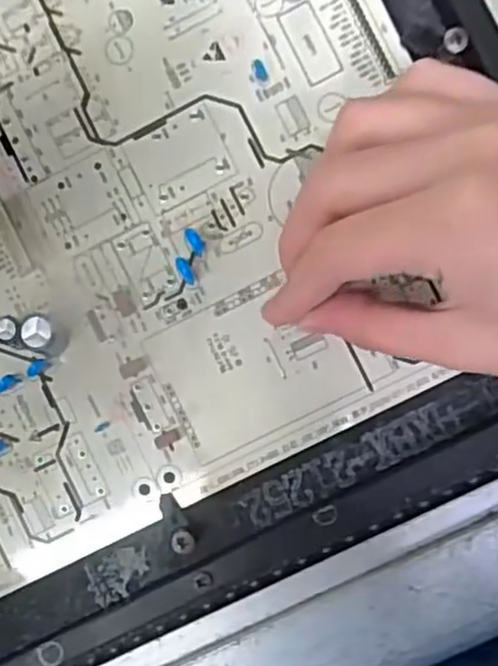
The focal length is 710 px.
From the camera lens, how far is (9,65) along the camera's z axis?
265 millimetres

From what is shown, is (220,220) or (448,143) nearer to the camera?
(448,143)

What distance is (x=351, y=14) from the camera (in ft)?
0.889

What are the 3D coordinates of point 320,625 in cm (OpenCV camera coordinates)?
(2.4, 9.7, 23.1)

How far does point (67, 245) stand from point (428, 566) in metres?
0.166

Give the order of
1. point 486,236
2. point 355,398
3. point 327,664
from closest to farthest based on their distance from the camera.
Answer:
point 486,236 < point 327,664 < point 355,398

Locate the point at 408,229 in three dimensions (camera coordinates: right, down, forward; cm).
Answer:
(4.1, -2.6, 19.8)

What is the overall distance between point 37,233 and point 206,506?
0.115 meters

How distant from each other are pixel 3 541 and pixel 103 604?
43mm

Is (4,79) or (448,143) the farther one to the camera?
(4,79)

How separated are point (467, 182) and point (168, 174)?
11.2cm

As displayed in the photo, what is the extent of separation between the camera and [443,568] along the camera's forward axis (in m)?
0.236

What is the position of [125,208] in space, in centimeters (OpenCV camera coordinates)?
(-4.5, -4.4, 26.0)

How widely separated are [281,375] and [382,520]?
0.063 m

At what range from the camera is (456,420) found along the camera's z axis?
0.254 meters

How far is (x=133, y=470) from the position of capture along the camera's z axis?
24.7cm

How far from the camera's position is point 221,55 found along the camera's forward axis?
0.268 metres

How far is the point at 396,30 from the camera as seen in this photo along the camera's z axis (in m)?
0.269

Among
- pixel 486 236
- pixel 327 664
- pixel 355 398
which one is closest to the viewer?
pixel 486 236

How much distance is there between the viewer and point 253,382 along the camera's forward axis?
0.253m

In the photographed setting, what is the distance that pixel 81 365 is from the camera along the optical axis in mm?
251

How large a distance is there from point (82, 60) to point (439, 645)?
23.7 cm
